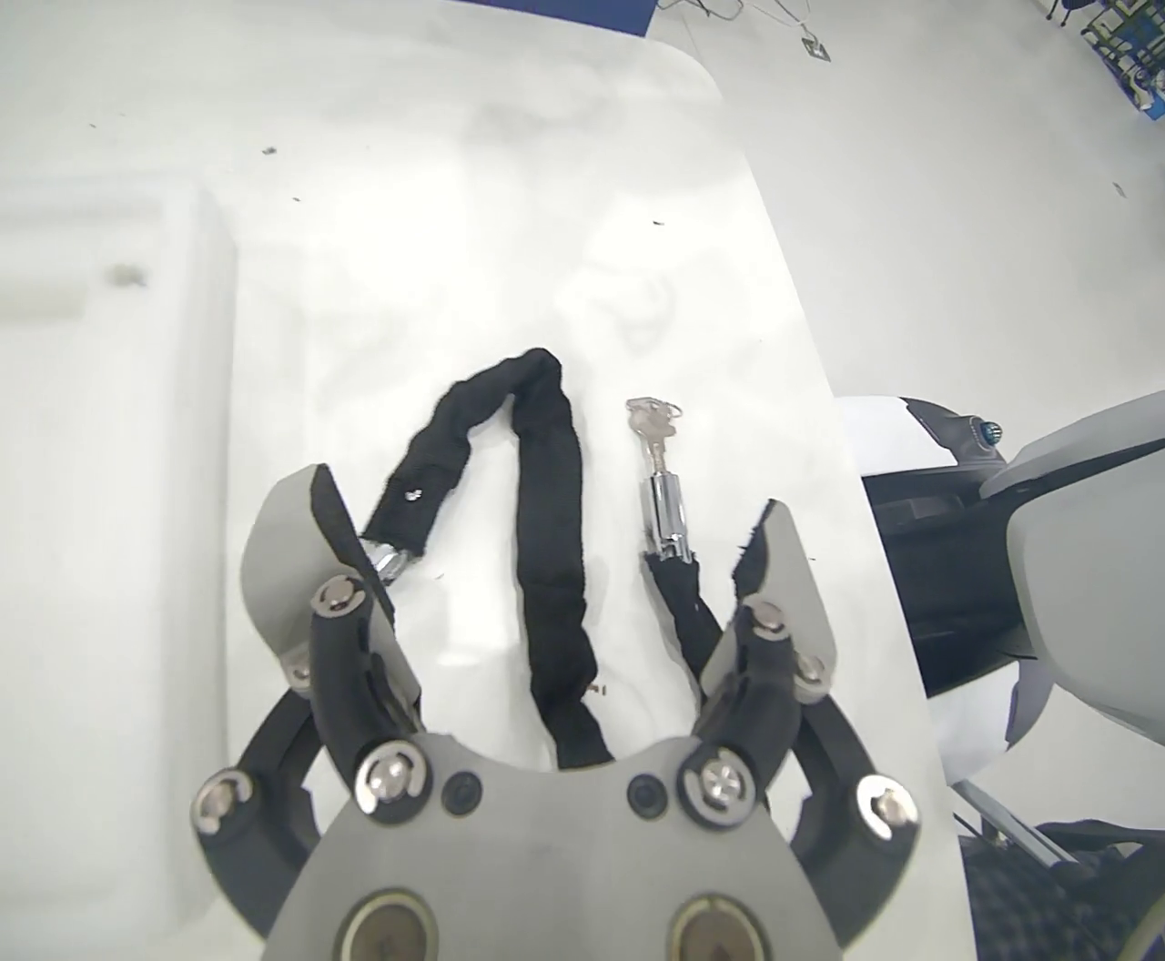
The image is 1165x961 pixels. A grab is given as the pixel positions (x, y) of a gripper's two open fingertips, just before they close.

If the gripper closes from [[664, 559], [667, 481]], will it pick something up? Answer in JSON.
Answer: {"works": false, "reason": "too_narrow"}

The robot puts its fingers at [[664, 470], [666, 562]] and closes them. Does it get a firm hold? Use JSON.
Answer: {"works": false, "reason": "finger_hits_object"}

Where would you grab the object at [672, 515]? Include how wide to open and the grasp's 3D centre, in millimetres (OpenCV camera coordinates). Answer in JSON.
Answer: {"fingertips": [[610, 577], [723, 542]], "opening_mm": 71, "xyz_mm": [60, 38, 232]}

